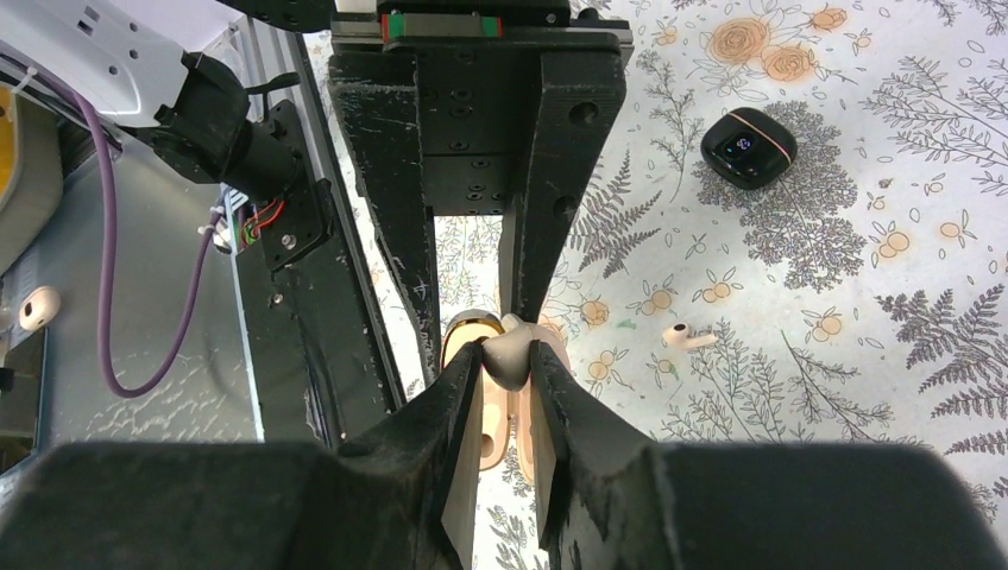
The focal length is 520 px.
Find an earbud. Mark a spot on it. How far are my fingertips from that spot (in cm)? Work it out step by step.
Where the fingertips would meet: pixel (506, 354), depth ≈ 14.9 cm
Earbud: pixel (676, 337), depth ≈ 31.0 cm
Forward = object depth − fingertip depth = 31.0 − 14.9 = 16.1 cm
Right of the fingertips ≈ 10.2 cm
Down from the fingertips ≈ 1.0 cm
Straight-line distance = √(forward² + right² + down²) = √(16.1² + 10.2² + 1.0²) = 19.1 cm
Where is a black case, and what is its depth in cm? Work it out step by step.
Pixel: (761, 165)
Edges: (720, 120), (776, 176)
Size in pixels = √((776 − 720)² + (176 − 120)²) = 79 px
Real size ≈ 5.1 cm
Distance from the camera = focal length × real size ÷ size in pixels = 520 × 5.1 ÷ 79 = 33.6 cm
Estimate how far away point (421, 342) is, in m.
0.176
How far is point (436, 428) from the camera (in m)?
0.085
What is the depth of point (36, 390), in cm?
59.6
